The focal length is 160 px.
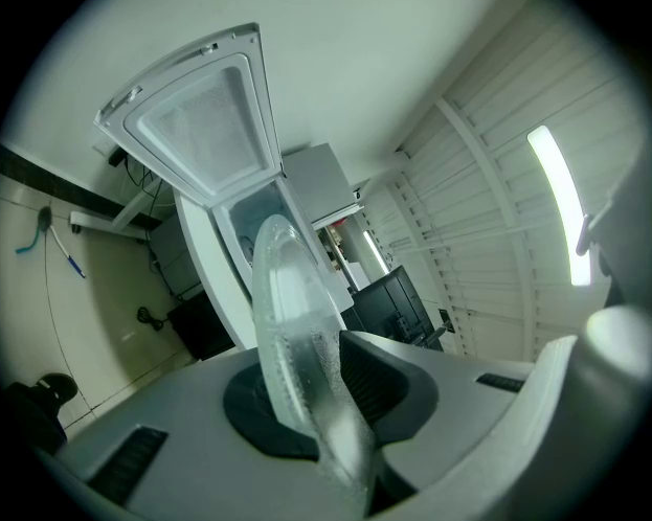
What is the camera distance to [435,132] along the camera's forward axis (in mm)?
1303

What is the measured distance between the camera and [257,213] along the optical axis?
0.63m

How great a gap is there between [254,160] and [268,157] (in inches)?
1.34

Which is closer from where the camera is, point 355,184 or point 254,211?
point 254,211

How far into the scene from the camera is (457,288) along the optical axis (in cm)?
219.3

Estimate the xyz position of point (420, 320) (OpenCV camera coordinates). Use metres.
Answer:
(0.837, 0.539, 1.238)

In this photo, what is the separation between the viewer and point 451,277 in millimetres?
2238

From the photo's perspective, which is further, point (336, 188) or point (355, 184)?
point (355, 184)

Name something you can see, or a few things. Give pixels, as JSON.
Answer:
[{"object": "close turntable plate", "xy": [295, 329]}, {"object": "ceiling tube", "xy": [567, 205]}]

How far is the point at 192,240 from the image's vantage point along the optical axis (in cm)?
28.0

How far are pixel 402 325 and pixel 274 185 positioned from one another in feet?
4.26

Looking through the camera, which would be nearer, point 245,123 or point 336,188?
point 245,123

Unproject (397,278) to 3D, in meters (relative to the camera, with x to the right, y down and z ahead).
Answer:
(0.618, 0.160, 1.300)

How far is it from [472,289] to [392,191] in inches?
79.72

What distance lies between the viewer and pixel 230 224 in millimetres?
434

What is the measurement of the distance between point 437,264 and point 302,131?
9.080 feet

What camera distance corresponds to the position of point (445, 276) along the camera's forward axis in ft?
7.76

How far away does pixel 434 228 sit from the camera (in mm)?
2131
